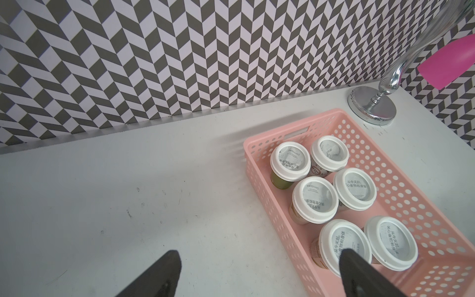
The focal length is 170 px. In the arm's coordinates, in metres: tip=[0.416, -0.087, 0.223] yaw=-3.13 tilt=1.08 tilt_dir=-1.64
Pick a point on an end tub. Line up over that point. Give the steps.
End tub: pixel (278, 181)
Where the gripper would land: (233, 270)
Error right in the image: about 0.079 m
Error up in the image: about 0.132 m
Image right, in the arm's axes = (cos(yaw), sin(yaw)) = (cos(-3.13), sin(-3.13)) = (-1.000, -0.012)
Image up, in the arm's axes = (-sin(yaw), cos(yaw)) = (0.012, -1.000)
Move = error right * image right + error up * image up = 0.079 * (-1.000, -0.012) + 0.132 * (0.012, -1.000) = (-0.077, -0.133) m
New position = tip + move = (0.416, -0.087) + (-0.077, -0.133) = (0.339, -0.220) m
Distance to move = sqrt((-0.077)^2 + (-0.133)^2) = 0.154 m
Lined up before moving (within 0.02 m)? 0.154 >= 0.02, so no
